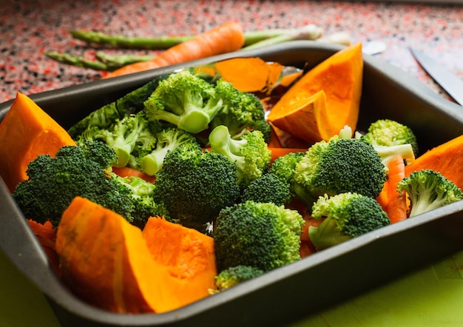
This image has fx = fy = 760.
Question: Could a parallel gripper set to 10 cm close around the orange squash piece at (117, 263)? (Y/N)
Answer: Y

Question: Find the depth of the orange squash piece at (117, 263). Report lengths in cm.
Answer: That's 39.3 cm.

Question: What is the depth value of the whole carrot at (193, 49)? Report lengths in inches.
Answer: 27.2 in or so.

